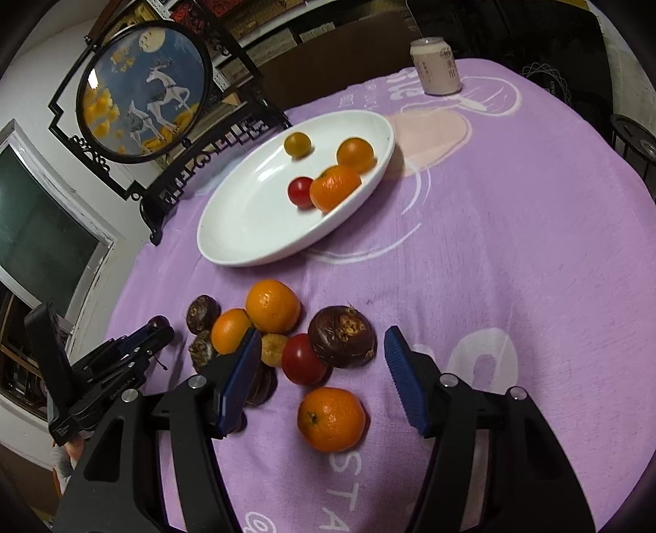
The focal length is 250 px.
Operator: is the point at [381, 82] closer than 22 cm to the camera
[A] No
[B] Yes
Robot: [A]
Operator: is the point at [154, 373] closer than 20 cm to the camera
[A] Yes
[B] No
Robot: [B]
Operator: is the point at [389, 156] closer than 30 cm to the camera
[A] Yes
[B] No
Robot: [A]
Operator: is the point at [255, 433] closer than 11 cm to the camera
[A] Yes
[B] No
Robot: [B]
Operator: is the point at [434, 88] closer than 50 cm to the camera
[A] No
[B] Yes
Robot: [B]
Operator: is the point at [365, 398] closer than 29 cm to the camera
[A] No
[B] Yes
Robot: [B]
